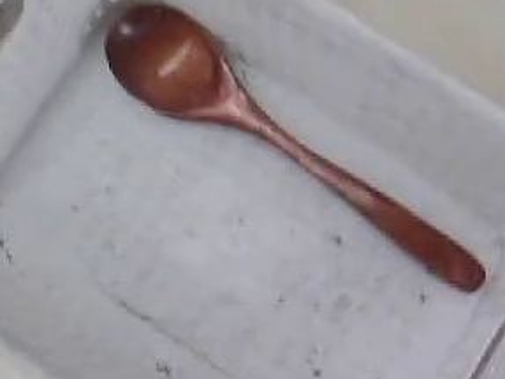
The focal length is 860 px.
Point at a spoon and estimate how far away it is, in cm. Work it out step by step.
Location: (168, 60)
Edge pixels: (116, 22), (472, 289)
Size in pixels = sqrt((472 - 116)^2 + (289 - 22)^2) = 445 px
Physical size: about 17.7 cm
Depth = focal length * physical size / size in pixels = 860 * 17.7 / 445 = 34.2 cm
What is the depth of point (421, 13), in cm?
36.9
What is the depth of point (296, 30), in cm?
30.5
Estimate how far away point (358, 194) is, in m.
0.345
